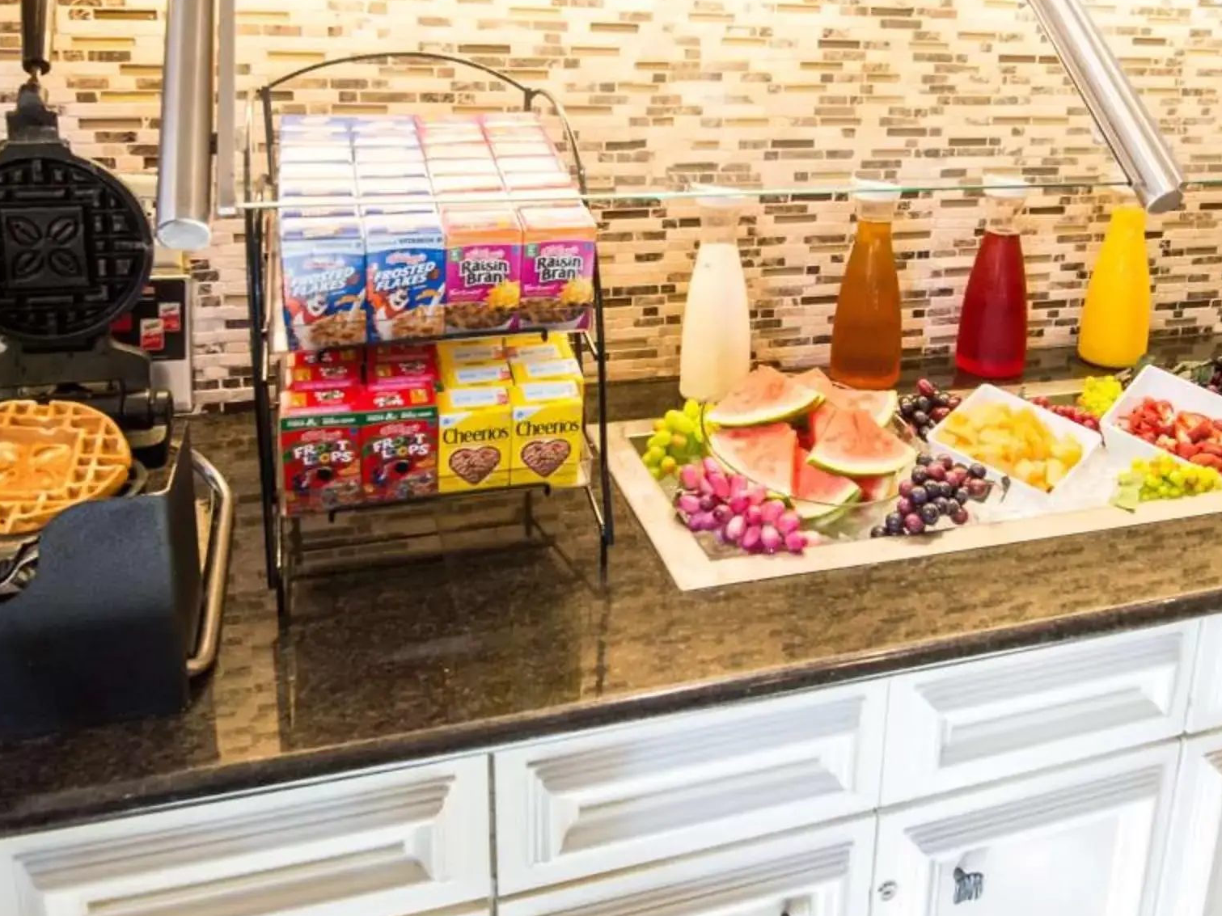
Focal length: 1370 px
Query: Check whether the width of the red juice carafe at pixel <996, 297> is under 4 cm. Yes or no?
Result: no
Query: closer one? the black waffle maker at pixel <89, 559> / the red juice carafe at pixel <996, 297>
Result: black waffle maker
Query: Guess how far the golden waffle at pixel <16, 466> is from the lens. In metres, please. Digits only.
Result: 1.043
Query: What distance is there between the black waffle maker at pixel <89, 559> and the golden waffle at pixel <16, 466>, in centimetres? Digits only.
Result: 9.5
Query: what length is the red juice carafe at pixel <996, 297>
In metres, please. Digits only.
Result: 0.251
